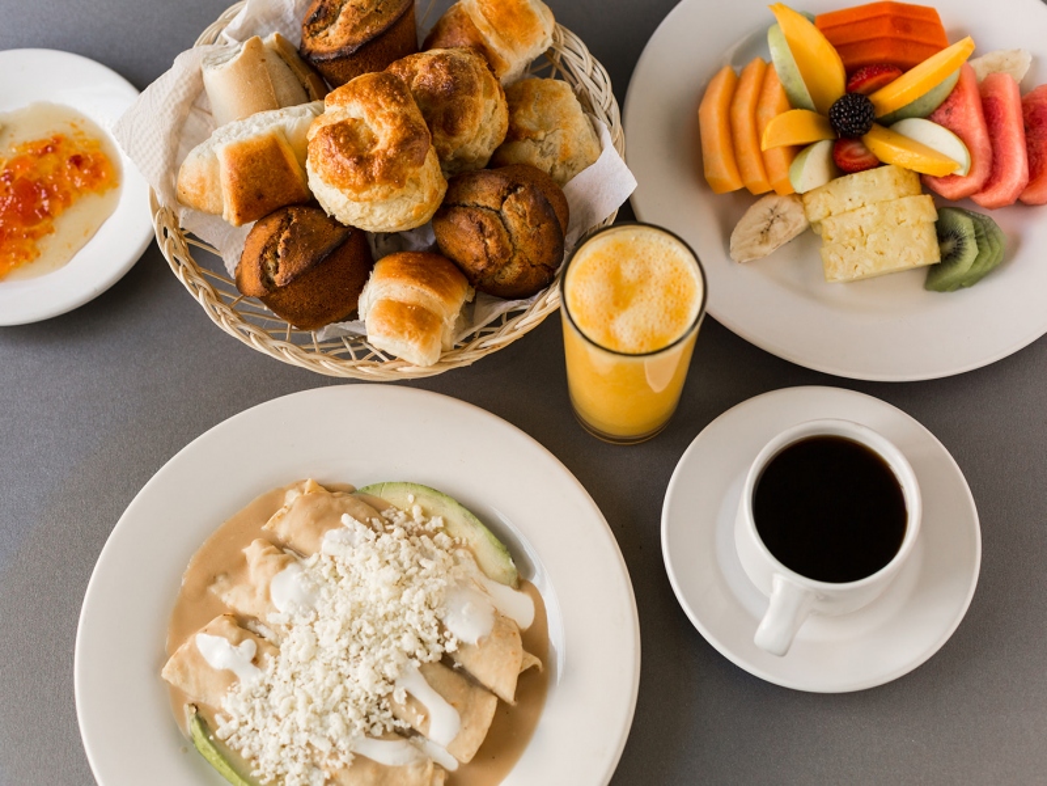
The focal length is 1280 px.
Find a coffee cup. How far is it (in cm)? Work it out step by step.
Location: (823, 524)
Edges: (768, 650), (868, 427)
Span in pixels = sqrt((868 - 768)^2 + (650 - 427)^2) = 244 px
Actual span: about 10.8 cm
Depth = focal length * actual span / span in pixels = 1280 * 10.8 / 244 = 56.7 cm
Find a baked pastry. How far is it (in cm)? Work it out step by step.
Location: (374, 156)
Edges: (354, 80), (395, 231)
Span in pixels = sqrt((395 - 354)^2 + (231 - 80)^2) = 156 px
Actual span: about 6.9 cm
Depth = focal length * actual span / span in pixels = 1280 * 6.9 / 156 = 56.6 cm
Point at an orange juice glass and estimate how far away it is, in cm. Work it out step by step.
Location: (631, 328)
Edges: (618, 443), (639, 223)
Span in pixels = sqrt((639 - 618)^2 + (443 - 223)^2) = 221 px
Actual span: about 9.6 cm
Depth = focal length * actual span / span in pixels = 1280 * 9.6 / 221 = 55.6 cm
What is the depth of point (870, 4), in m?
0.654
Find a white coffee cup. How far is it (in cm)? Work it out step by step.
Location: (802, 587)
Edges: (766, 650), (868, 427)
Span in pixels = sqrt((868 - 766)^2 + (650 - 427)^2) = 245 px
Actual span: about 10.5 cm
Depth = focal length * actual span / span in pixels = 1280 * 10.5 / 245 = 54.9 cm
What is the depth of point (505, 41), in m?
0.600
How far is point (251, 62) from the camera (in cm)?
59.1
